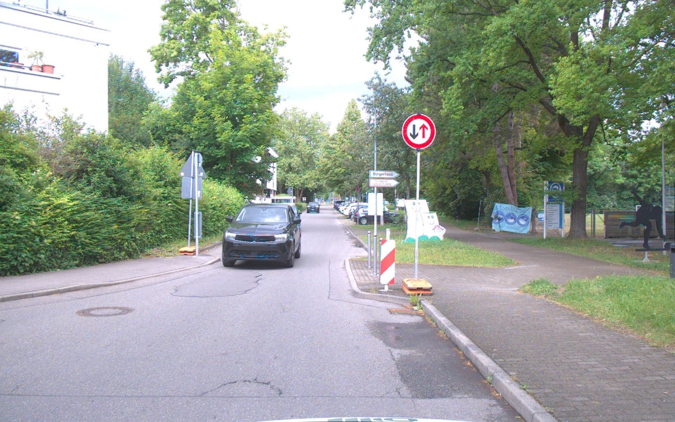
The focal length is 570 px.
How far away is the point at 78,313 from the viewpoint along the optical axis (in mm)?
8168

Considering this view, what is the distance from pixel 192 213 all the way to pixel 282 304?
8.66 meters

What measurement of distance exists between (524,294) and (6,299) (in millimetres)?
8317

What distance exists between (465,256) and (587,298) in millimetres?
10133

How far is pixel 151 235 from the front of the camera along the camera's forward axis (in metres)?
16.6

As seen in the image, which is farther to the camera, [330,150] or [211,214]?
[330,150]

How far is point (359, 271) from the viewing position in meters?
13.7

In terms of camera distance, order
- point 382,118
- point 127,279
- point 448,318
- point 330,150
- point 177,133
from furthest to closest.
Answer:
point 330,150
point 177,133
point 382,118
point 127,279
point 448,318

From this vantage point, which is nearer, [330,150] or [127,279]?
[127,279]

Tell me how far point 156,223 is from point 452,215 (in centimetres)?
4021

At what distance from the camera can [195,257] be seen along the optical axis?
52.9ft

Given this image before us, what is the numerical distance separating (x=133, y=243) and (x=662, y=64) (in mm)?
14832

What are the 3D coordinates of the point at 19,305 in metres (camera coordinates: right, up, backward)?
(-4.87, -1.41, -8.54)

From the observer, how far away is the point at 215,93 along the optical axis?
31.6m

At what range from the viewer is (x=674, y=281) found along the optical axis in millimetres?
8745

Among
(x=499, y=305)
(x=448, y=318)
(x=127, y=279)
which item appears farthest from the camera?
(x=127, y=279)

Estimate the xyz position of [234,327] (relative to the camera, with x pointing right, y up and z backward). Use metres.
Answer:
(-1.40, -1.48, -7.35)

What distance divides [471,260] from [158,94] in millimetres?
24150

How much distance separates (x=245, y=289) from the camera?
10.7 m

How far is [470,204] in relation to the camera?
1915 inches

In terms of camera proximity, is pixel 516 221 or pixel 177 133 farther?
pixel 516 221

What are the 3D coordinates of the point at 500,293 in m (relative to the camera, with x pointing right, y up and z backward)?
(2.65, -1.39, -9.58)

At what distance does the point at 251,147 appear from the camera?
105 ft
